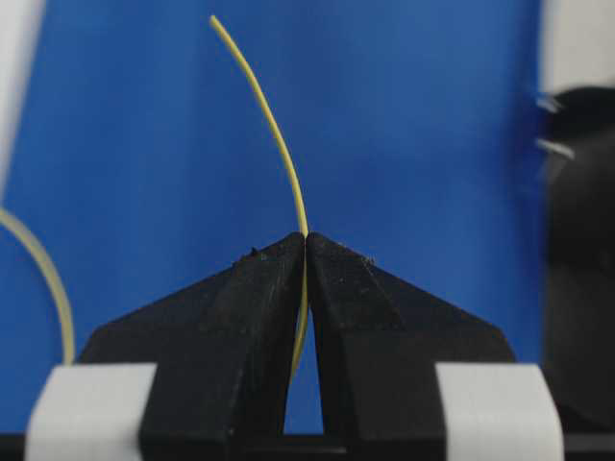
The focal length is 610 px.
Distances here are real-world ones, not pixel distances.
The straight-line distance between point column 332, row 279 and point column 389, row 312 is 22 mm.
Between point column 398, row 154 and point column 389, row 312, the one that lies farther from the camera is point column 398, row 154.
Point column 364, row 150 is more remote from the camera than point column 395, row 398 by 274 mm.
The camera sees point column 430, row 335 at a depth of 77 mm.
